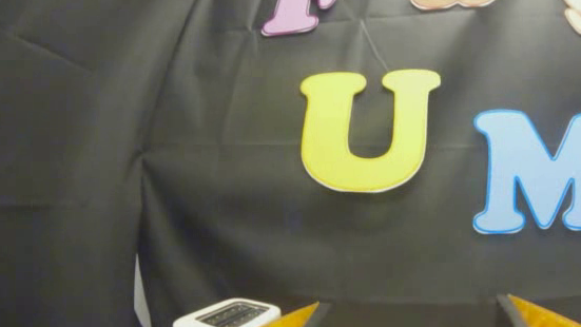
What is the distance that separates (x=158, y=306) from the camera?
0.972 m

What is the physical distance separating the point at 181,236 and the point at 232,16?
853 millimetres

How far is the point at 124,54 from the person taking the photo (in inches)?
37.45

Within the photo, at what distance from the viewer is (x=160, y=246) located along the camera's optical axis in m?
0.960

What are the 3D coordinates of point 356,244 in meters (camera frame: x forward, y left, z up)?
(0.754, -0.147, -0.213)

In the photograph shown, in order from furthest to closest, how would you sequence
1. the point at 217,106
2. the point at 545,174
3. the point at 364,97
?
1. the point at 217,106
2. the point at 364,97
3. the point at 545,174

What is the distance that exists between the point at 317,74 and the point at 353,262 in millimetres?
565

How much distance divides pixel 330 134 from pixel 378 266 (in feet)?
1.242

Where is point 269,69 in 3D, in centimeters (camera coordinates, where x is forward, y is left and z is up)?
(97.1, 7.5, 31.1)

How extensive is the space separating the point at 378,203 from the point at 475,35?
0.584 m

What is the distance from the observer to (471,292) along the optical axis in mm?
636

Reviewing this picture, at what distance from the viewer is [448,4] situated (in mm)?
823

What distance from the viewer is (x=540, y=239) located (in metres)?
0.581

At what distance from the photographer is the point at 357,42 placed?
0.892m

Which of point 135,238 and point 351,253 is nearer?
point 351,253

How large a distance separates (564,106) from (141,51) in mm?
1268

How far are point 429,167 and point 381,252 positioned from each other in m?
0.252

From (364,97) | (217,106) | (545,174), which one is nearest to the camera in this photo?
(545,174)

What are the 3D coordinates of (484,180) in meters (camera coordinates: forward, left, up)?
(0.659, -0.427, -0.047)

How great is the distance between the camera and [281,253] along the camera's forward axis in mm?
824

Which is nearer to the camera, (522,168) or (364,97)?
(522,168)

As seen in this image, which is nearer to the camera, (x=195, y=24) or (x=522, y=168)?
(x=522, y=168)

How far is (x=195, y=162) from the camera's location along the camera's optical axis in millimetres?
961
